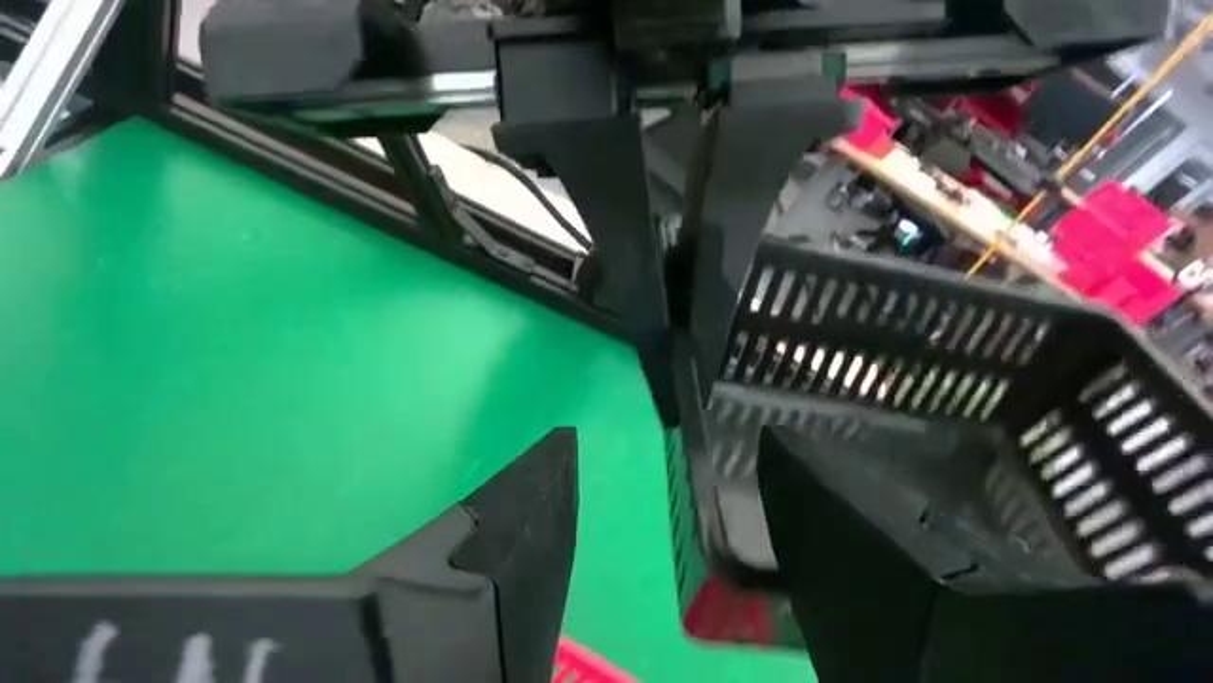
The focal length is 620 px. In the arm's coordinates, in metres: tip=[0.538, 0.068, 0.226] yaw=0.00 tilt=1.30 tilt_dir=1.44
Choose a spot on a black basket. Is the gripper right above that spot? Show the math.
Black basket: at (975, 410)
Spot straight below the gripper: below the image
Offset right in the image ~ 0.143 m
Offset up in the image ~ 0.089 m
Image right, in the arm's axes = (cos(yaw), sin(yaw)) = (cos(0.00), sin(0.00)) = (1.000, 0.000)
Image up, in the arm's axes = (-sin(yaw), cos(yaw)) = (0.000, 1.000)
Move = offset right * image right + offset up * image up = 0.143 * (1.000, 0.000) + 0.089 * (0.000, 1.000) = (0.143, 0.089) m
Goal = tip + move = (0.538, 0.068) + (0.143, 0.089) = (0.681, 0.157) m
Distance to move = sqrt(0.143**2 + 0.089**2) = 0.168 m
Lined up (within 0.02 m)? 0.168 >= 0.02, so no
